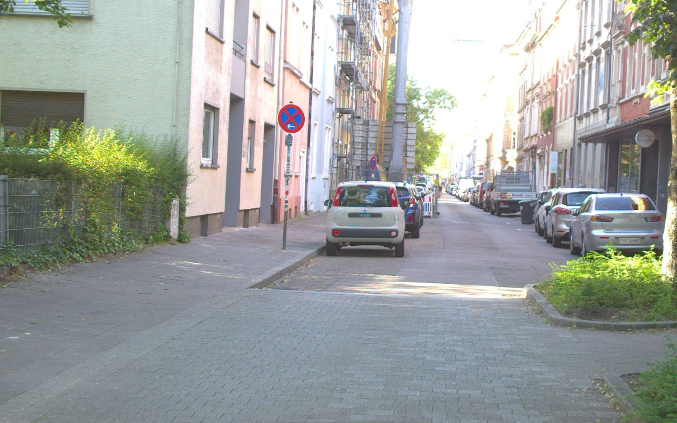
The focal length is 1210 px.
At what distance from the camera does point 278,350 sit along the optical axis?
32.2 ft

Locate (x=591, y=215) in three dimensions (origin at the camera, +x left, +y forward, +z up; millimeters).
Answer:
(-5775, 27345, -189)

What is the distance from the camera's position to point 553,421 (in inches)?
282

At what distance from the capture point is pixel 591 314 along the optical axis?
12.7m

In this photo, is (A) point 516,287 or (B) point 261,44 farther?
(B) point 261,44

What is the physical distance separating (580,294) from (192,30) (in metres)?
12.4

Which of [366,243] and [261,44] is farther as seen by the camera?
[261,44]

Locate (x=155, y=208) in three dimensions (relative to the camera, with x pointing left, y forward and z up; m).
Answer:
(3.03, 20.29, -0.03)

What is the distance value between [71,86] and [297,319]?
1323 cm

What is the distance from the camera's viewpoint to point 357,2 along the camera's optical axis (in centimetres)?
6182

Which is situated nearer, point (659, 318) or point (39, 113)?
point (659, 318)

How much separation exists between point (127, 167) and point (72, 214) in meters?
2.60

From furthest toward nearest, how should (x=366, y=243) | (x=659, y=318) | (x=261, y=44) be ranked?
1. (x=261, y=44)
2. (x=366, y=243)
3. (x=659, y=318)

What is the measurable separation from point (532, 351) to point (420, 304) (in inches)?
154

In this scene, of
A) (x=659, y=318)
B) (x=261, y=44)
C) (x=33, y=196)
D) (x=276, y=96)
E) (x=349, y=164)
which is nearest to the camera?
(x=659, y=318)

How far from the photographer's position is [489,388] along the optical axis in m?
8.29

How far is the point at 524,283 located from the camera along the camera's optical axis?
18.6m

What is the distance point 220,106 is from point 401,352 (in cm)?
1677

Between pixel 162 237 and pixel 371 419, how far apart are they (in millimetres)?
14313

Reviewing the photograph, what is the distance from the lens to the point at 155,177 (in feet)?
65.7

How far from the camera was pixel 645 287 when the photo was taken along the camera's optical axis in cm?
1426

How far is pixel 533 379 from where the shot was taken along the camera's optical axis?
8768 mm

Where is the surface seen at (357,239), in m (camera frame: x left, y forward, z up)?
(-0.42, 24.28, -0.64)
